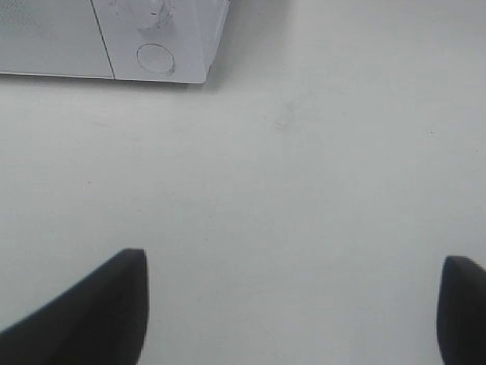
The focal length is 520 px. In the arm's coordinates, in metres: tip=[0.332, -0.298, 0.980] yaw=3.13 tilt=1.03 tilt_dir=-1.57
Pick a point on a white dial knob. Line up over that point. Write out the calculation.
White dial knob: at (140, 3)
Spot straight below the gripper: below the image
Error right in the image ≈ -0.134 m
Error up in the image ≈ 0.327 m
Image right, in the arm's axes = (cos(yaw), sin(yaw)) = (cos(3.13), sin(3.13)) = (-1.000, 0.012)
Image up, in the arm's axes = (-sin(yaw), cos(yaw)) = (-0.012, -1.000)
Move = error right × image right + error up × image up = -0.134 × (-1.000, 0.012) + 0.327 × (-0.012, -1.000) = (0.130, -0.329) m
New position = tip + move = (0.332, -0.298) + (0.130, -0.329) = (0.462, -0.627) m
Distance to move = √(0.130² + (-0.329)²) = 0.354 m
Lined up before moving (within 0.02 m)? 0.354 ≥ 0.02, so no
